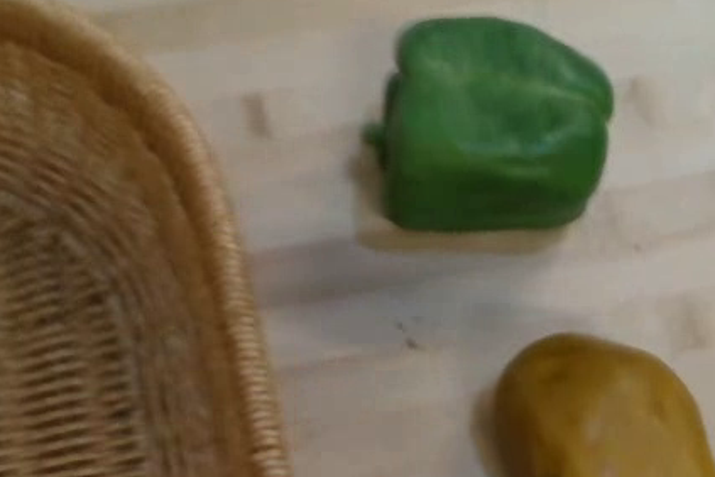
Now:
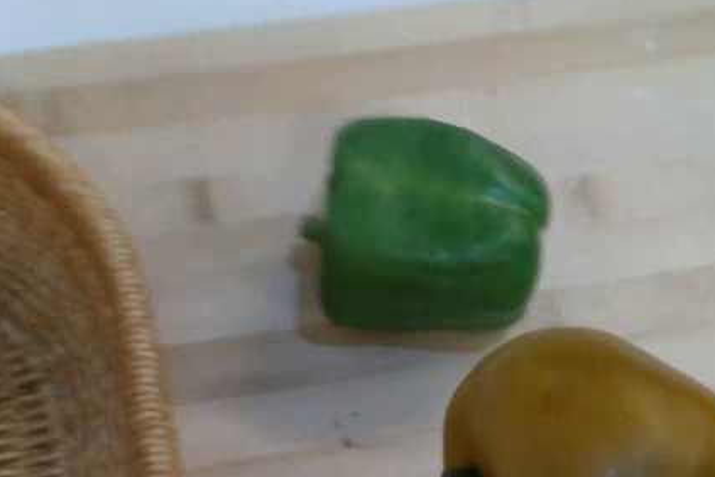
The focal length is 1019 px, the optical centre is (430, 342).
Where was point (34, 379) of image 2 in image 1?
[99, 291]
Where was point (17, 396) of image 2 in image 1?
[83, 308]
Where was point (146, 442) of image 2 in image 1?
[233, 330]
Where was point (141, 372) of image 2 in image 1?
[223, 263]
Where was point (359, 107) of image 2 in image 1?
[403, 18]
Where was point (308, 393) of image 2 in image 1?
[370, 299]
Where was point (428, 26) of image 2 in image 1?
out of view
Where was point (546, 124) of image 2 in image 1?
[592, 29]
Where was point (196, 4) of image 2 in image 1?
out of view
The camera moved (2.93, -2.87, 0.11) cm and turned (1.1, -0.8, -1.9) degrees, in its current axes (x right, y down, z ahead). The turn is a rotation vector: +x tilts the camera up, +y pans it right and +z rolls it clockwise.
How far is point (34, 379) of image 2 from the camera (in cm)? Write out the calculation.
In image 1: (99, 291)
Lens distortion: small
With the camera's turn undone = (99, 291) rotated by (-1.1, 0.8, 1.9) degrees = (116, 300)
Disparity in x = 116 - 34 = 82 px
Pixels from centre = 116 - 430 = -314 px
Depth = (focal length * move right - pixels from centre * move ahead) / disparity = (1019 * 2.93 - (-314) * 0.11) / 82 = (2985.67 - (-34.54)) / 82 = 3020.21 / 82 = 36.8 cm
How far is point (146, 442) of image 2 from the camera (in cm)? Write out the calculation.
In image 1: (233, 330)
Lens distortion: small
With the camera's turn undone = (233, 330) rotated by (-1.1, 0.8, 1.9) degrees = (248, 343)
Disparity in x = 248 - 146 = 102 px
Pixels from centre = 248 - 430 = -182 px
Depth = (focal length * move right - pixels from centre * move ahead) / disparity = (1019 * 2.93 - (-182) * 0.11) / 102 = (2985.67 - (-20.02)) / 102 = 3005.69 / 102 = 29.5 cm
